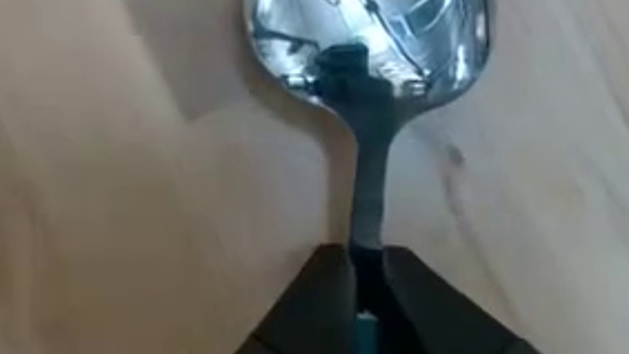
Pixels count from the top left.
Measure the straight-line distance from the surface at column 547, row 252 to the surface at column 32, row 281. 76mm.
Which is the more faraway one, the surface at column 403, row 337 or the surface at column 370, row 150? The surface at column 370, row 150.
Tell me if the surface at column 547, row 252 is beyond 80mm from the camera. Yes.
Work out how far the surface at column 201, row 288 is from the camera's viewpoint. 102mm.
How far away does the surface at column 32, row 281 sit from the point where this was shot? 99mm.
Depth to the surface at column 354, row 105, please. 104mm.
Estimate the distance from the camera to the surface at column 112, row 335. 100mm.
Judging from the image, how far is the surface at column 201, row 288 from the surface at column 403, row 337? 34mm.
